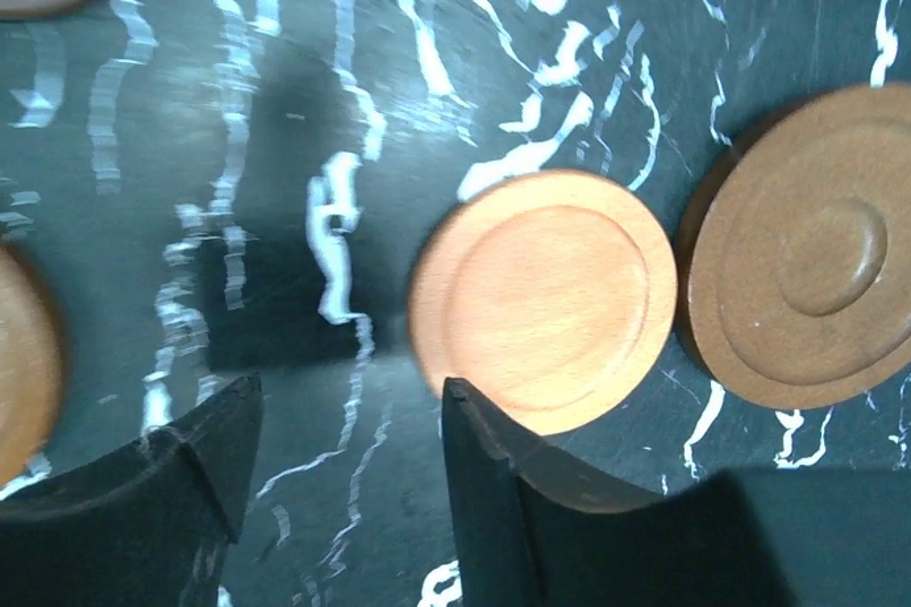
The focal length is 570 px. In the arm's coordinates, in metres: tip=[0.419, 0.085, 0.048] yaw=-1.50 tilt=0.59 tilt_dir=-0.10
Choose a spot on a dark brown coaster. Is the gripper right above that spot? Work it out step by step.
Dark brown coaster: at (805, 240)
Spot straight below the gripper: (338, 342)
Offset right in the image: about 0.156 m
Offset up in the image: about 0.031 m
Image right, in the arm's axes = (cos(yaw), sin(yaw)) = (cos(-1.50), sin(-1.50)) = (0.071, -0.997)
Image up, in the arm's axes = (-sin(yaw), cos(yaw)) = (0.997, 0.071)
Move = offset right * image right + offset up * image up = 0.156 * (0.071, -0.997) + 0.031 * (0.997, 0.071) = (0.042, -0.153) m
New position = tip + move = (0.419, 0.085) + (0.042, -0.153) = (0.461, -0.068) m
Distance to move = sqrt(0.042^2 + (-0.153)^2) = 0.159 m
Lined up (within 0.02 m)? 0.159 >= 0.02, so no
